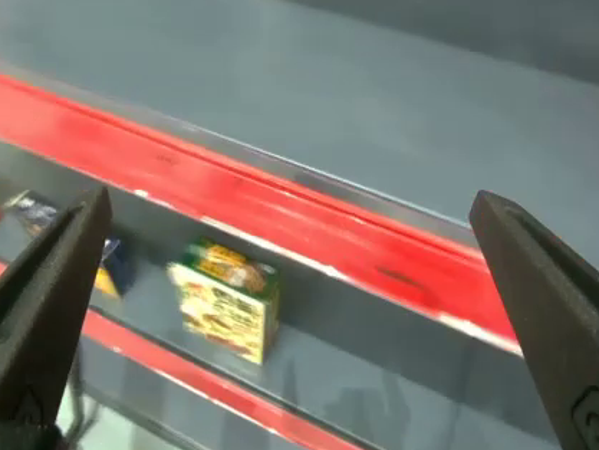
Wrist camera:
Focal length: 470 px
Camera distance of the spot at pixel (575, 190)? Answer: 10.3in
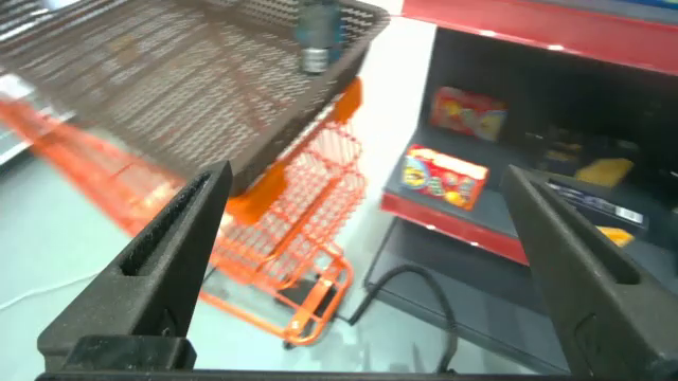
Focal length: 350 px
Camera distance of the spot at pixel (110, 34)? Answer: 23.6in
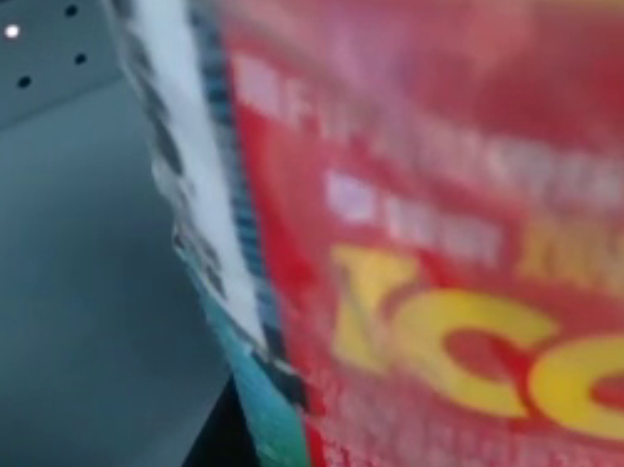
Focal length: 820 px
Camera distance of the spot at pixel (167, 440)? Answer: 10.8in
